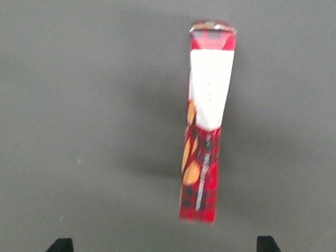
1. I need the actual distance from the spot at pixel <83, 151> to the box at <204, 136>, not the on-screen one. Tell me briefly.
It's about 21.1 cm.
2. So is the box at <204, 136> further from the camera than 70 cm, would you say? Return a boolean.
False
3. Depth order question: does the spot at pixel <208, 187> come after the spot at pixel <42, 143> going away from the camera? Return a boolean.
False
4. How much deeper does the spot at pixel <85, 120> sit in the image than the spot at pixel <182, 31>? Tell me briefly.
5.8 cm farther.
